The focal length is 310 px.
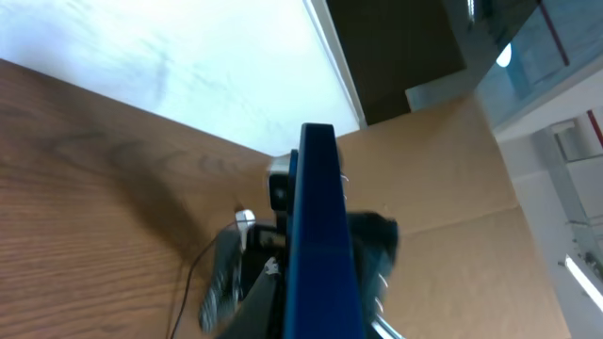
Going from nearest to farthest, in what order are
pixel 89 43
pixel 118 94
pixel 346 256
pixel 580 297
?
pixel 346 256 < pixel 89 43 < pixel 118 94 < pixel 580 297

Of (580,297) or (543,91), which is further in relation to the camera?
(580,297)

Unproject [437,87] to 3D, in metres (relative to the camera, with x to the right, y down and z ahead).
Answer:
(0.442, -0.273, 1.007)

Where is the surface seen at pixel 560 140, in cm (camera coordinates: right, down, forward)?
(249.2, -28.2, 294.5)

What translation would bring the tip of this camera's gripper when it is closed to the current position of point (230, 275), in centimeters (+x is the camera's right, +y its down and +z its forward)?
(-5.9, 5.3, 15.6)

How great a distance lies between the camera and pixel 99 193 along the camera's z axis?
17.30 inches

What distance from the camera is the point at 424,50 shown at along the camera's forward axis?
0.748 meters

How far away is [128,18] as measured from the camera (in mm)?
358

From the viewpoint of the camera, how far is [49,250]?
1.162 feet

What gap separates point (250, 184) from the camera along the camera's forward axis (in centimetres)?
94.5

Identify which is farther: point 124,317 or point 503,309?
point 503,309

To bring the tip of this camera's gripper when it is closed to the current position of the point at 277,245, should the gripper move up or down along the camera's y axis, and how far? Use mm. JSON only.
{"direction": "down", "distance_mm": 33}

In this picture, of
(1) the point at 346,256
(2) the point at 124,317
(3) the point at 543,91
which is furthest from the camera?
(3) the point at 543,91

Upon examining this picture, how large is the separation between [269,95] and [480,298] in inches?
36.07

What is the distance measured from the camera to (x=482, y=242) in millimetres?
989

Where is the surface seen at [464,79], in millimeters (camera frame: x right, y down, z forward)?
(533, -298, 1005)

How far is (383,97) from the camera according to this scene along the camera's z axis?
3.272 feet

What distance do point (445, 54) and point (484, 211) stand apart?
530 millimetres

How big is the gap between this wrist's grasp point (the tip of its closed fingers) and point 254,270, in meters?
0.190

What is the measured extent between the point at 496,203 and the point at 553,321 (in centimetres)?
37.4

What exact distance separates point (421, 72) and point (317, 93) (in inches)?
13.74

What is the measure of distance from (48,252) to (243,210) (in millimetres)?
476

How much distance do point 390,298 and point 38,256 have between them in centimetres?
100.7

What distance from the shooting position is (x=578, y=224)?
9.246 feet

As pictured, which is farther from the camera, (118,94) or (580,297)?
(580,297)

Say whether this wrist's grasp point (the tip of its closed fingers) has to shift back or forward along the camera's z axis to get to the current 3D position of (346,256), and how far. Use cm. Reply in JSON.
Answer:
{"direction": "back", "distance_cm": 2.5}

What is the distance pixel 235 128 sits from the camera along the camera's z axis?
2.673 feet
